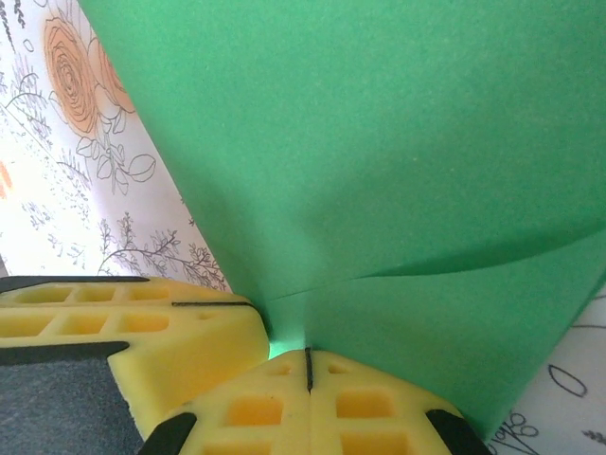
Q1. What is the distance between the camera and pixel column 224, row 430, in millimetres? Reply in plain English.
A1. The range from the camera to pixel column 224, row 430 is 57 mm.

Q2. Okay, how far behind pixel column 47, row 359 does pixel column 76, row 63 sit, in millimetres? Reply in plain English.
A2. Relative to pixel column 47, row 359, pixel column 76, row 63 is further back by 63 mm.

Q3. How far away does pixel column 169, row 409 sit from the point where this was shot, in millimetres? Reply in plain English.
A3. Judging by eye, pixel column 169, row 409 is 70 mm from the camera.

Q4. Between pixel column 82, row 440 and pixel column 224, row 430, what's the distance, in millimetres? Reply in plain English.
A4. In the real scene, pixel column 82, row 440 and pixel column 224, row 430 are separated by 29 mm, point to point.

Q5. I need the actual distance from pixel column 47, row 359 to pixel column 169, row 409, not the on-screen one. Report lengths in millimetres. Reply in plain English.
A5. The Euclidean distance from pixel column 47, row 359 to pixel column 169, row 409 measures 23 mm.

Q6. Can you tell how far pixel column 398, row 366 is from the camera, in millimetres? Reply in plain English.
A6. Pixel column 398, row 366 appears at a camera distance of 74 mm.

